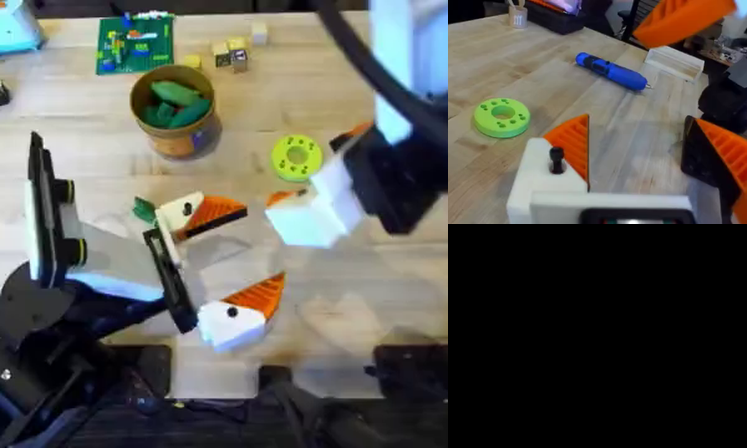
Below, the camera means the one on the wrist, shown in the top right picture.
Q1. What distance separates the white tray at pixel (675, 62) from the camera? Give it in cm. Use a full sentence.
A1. The white tray at pixel (675, 62) is at a depth of 78.2 centimetres.

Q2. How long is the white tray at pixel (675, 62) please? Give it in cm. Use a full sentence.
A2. Taking its longest dimension, the white tray at pixel (675, 62) measures about 18.6 centimetres.

